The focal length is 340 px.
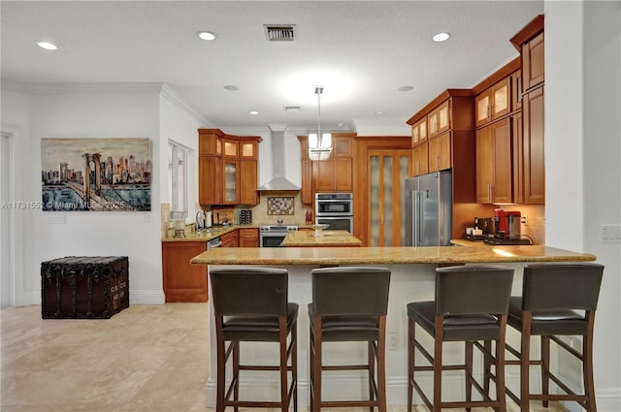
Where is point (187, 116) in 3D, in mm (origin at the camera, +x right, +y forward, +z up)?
(-1935, 5414, 1407)

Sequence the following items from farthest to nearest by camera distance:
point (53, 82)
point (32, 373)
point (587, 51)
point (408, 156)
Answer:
point (408, 156) → point (53, 82) → point (32, 373) → point (587, 51)

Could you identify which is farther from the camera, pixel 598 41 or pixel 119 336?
pixel 119 336

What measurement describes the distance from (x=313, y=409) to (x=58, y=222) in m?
4.28

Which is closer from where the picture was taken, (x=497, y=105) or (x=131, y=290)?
(x=497, y=105)

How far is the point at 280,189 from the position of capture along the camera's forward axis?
263 inches

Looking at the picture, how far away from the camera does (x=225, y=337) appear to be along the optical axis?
1.83m

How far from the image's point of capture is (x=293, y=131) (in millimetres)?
6828

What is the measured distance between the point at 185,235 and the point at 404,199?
3731 mm

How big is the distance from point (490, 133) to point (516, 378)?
8.18 ft

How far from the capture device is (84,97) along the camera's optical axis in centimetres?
441

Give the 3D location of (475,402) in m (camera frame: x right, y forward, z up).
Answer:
(0.86, 1.78, -1.02)

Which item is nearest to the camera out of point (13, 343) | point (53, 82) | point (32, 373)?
point (32, 373)

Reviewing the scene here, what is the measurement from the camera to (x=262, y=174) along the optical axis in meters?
6.83

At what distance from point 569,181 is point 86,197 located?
16.5 ft

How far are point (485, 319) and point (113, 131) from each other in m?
4.62

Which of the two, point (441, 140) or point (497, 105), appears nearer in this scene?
point (497, 105)

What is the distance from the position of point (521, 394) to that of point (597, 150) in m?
1.49

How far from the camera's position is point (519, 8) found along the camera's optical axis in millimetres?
2631

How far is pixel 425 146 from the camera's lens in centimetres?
494

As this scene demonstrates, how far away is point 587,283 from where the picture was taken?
1.78m

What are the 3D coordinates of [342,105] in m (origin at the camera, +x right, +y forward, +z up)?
(0.49, 5.29, 1.55)

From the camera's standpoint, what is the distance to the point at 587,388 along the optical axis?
6.12 feet
